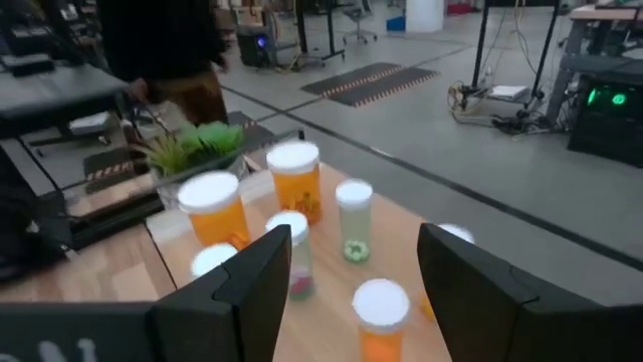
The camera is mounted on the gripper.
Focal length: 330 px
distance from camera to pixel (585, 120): 85.1in
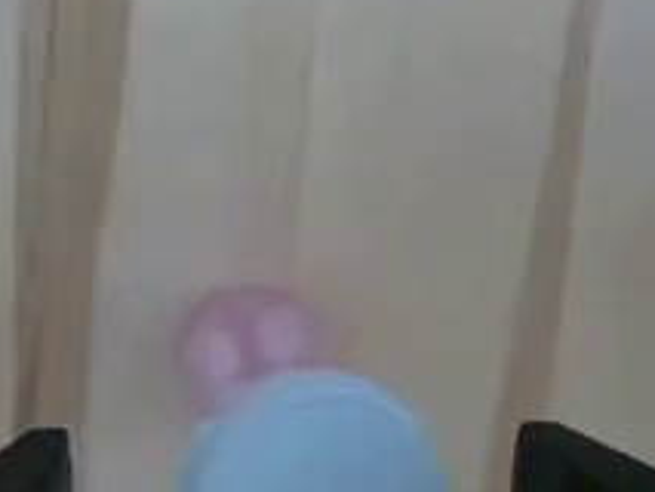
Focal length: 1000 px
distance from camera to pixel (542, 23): 6.3in
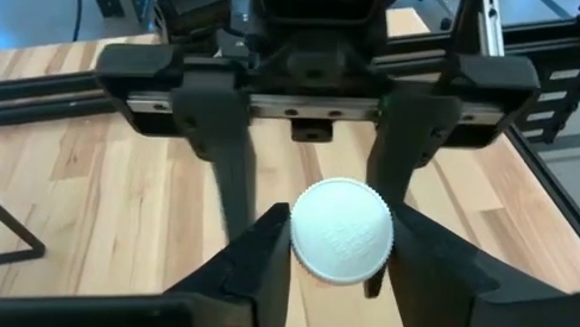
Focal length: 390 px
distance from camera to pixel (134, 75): 5.9in
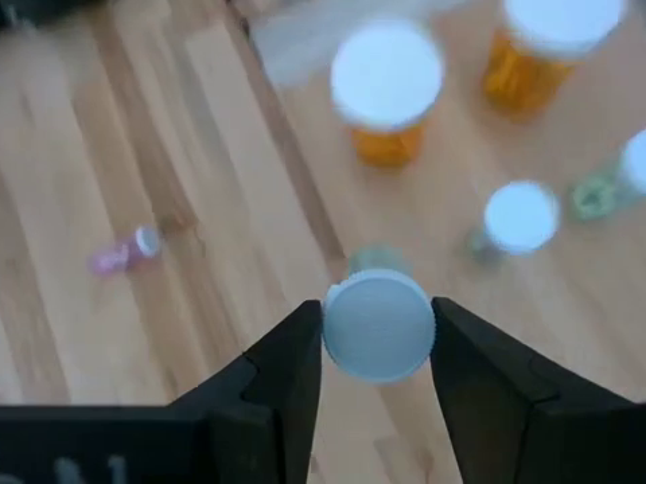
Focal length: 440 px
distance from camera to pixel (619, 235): 8.2in
